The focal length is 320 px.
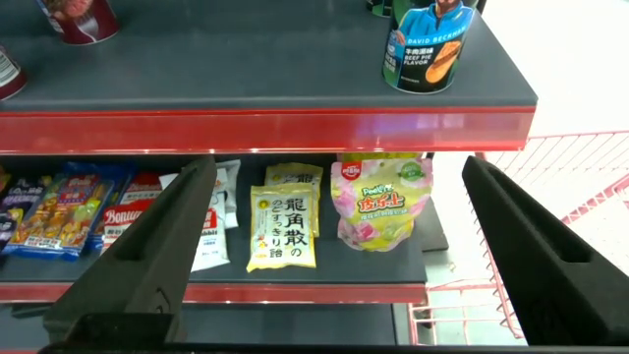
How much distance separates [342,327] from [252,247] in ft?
1.274

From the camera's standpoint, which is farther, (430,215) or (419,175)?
(430,215)

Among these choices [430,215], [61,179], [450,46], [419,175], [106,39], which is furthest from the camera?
[430,215]

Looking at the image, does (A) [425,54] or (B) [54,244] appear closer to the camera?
(A) [425,54]

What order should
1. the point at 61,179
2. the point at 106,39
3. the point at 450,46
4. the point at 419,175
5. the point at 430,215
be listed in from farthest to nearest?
the point at 430,215 > the point at 61,179 > the point at 419,175 > the point at 106,39 > the point at 450,46

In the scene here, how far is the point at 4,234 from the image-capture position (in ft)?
2.228

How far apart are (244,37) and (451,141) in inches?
10.07

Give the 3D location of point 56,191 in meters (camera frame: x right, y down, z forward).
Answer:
(-0.604, 0.036, 0.740)

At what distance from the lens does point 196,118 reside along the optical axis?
0.931ft

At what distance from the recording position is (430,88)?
291 mm

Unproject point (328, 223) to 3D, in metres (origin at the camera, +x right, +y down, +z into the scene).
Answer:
(0.036, 0.113, 0.755)

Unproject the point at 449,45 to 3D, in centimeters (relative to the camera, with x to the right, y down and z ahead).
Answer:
(11.2, -10.8, 26.1)

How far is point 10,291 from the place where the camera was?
2.035 feet

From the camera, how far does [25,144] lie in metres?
0.295

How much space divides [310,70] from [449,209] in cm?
124.2

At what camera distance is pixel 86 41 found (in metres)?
0.366

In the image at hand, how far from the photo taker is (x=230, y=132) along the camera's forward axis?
29.3 centimetres

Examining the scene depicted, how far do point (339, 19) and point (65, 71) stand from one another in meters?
0.313

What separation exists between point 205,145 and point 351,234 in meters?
0.459

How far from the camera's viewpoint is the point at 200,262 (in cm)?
65.3

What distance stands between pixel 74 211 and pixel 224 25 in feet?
1.967

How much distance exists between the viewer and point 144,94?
0.304m

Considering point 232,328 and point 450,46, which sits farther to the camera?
point 232,328
